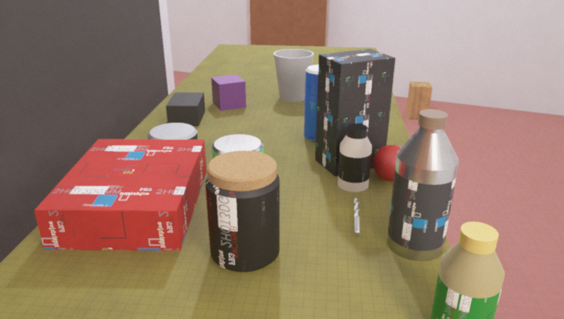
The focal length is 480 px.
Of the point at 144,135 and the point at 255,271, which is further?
the point at 144,135

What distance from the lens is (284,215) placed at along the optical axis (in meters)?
0.663

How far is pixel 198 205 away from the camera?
0.688 metres

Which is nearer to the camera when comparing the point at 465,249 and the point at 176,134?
the point at 465,249

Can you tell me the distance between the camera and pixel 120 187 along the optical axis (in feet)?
2.016

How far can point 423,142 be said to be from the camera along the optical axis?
52.7cm

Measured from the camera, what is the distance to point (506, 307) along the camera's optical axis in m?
1.698

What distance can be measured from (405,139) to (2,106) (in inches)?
28.86

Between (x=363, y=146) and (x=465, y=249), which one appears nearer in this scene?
(x=465, y=249)

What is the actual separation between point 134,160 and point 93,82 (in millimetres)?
602

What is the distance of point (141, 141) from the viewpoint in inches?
29.45

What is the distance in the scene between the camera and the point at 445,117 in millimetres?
519

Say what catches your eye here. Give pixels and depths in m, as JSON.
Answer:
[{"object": "box", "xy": [186, 108], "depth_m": 0.948}, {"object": "bottle", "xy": [354, 159], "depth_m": 0.700}, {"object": "jar", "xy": [243, 210], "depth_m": 0.511}]

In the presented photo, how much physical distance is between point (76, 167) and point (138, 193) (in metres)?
0.129

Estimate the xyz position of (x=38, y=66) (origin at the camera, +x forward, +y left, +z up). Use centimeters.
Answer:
(96.5, 48.6, 18.5)

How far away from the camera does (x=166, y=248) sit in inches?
23.11

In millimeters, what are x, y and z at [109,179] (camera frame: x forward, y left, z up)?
(634, 226, -27)

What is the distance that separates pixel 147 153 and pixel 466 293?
18.79 inches
